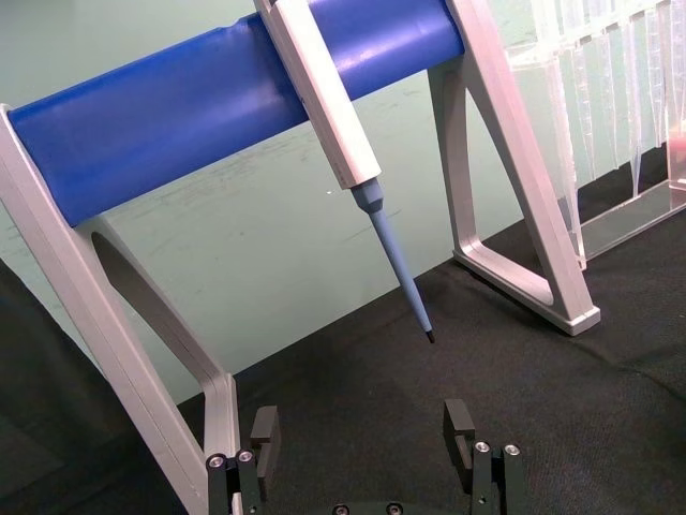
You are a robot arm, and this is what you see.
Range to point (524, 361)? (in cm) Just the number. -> 29.9
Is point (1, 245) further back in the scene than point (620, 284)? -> yes
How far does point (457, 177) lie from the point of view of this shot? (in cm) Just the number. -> 37.7
